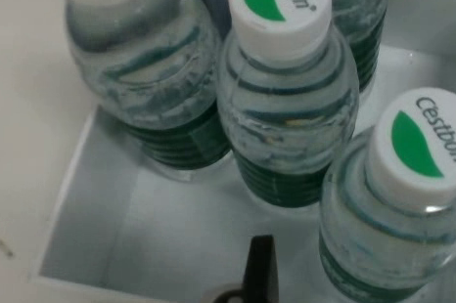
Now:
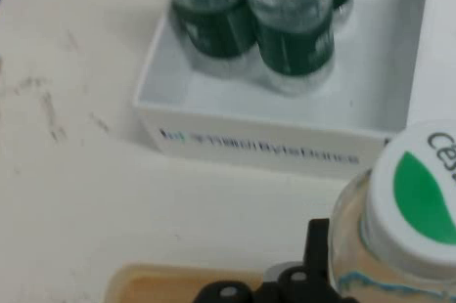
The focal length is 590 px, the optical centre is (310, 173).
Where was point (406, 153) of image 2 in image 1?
moved
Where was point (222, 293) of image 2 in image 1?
on the gripper
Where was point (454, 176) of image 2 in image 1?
moved
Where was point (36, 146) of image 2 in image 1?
out of view
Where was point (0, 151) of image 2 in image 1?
out of view
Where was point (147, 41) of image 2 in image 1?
[75, 110]
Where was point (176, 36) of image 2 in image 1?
[110, 135]
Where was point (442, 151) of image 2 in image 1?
moved
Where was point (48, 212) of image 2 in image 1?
out of view
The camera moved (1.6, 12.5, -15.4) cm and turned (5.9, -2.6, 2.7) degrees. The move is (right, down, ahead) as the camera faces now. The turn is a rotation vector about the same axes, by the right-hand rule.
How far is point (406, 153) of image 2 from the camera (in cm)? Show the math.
Match in image 1: it moved, so can't triangulate
Estimated depth ~ 14.0 cm
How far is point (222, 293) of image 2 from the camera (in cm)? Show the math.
Match in image 1: it moves with the camera, so can't triangulate
Estimated depth ~ 13.6 cm
